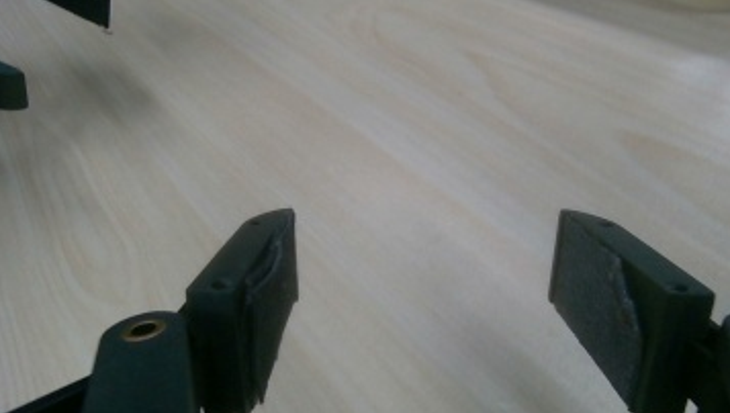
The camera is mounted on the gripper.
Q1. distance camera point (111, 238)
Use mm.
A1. 223 millimeters

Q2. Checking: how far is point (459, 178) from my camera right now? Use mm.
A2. 181 millimeters

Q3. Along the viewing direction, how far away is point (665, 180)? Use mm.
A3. 155 millimeters

